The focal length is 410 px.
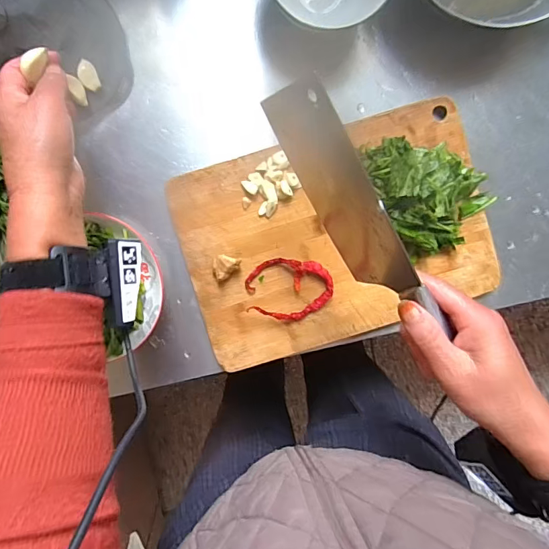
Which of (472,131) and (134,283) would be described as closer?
(134,283)

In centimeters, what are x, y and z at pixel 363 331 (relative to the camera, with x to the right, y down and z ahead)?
(9.3, 6.0, 46.6)

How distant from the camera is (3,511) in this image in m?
0.219

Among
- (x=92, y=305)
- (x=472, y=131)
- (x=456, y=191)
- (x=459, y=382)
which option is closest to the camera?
(x=92, y=305)

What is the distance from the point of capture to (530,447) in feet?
0.996

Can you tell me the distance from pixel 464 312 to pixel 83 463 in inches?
10.93

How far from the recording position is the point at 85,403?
259 millimetres

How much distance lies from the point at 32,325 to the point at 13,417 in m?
0.053

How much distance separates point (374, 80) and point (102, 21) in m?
0.293

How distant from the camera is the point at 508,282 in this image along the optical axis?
0.499 m

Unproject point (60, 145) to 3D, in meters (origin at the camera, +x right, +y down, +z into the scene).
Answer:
(-0.152, -0.091, 0.273)

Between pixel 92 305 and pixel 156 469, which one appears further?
pixel 156 469

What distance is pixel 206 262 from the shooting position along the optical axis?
1.442 ft

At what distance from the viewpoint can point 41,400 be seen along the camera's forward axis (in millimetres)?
240

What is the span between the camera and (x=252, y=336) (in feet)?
1.487

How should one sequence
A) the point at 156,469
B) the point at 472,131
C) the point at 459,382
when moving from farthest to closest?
the point at 156,469 → the point at 472,131 → the point at 459,382

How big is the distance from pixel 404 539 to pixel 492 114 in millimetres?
430

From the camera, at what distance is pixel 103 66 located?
1.333ft

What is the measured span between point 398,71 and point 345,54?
0.062 metres

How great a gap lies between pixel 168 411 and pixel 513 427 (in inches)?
46.88

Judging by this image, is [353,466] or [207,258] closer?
[353,466]

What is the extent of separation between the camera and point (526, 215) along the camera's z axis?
490mm

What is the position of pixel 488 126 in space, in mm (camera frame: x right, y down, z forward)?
(234, -165, 472)
